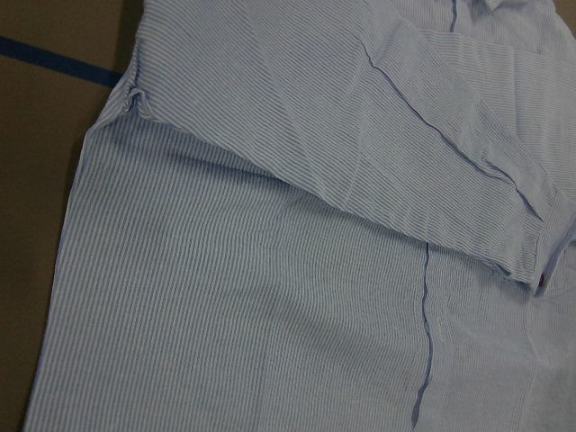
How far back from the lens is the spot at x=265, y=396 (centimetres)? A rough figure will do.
27 centimetres
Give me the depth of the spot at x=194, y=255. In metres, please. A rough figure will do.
0.26 metres
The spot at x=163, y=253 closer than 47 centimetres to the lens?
yep
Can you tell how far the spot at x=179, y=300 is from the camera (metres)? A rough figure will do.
0.25 metres
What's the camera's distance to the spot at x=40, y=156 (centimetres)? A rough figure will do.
22 centimetres
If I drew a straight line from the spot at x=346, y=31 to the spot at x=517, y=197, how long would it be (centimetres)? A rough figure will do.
23 centimetres
